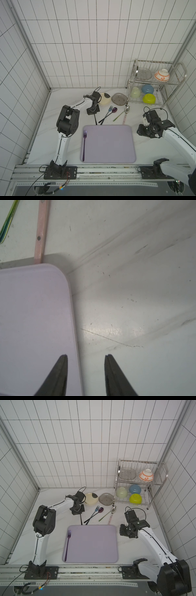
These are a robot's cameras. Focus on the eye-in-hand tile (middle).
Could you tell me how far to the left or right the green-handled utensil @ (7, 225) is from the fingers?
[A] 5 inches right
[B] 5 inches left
B
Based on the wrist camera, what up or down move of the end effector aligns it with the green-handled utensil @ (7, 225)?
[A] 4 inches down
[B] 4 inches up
B
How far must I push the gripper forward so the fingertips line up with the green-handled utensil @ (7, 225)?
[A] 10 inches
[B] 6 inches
B
